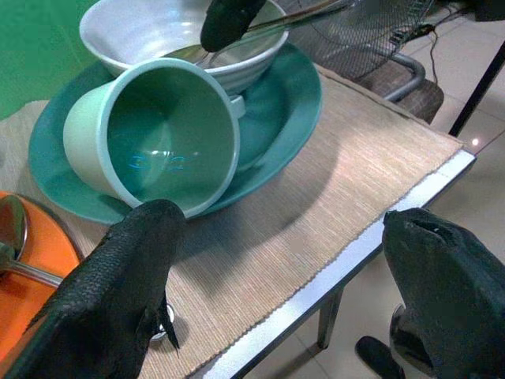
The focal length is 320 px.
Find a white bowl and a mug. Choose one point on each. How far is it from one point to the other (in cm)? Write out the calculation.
White bowl: pixel (125, 33), depth ≈ 27.3 cm
Mug: pixel (151, 134), depth ≈ 21.3 cm
Offset in the image plane ≈ 10.6 cm
Depth offset = 27.3 - 21.3 = 6.0 cm
Total distance = √(offset in the image plane² + depth offset²) = √(10.6² + 6.0²) = 12.2 cm
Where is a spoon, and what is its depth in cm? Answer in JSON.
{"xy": [195, 54], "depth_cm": 27.1}
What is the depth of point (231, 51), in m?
0.263
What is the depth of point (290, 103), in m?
0.242
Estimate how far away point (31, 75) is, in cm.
30.7
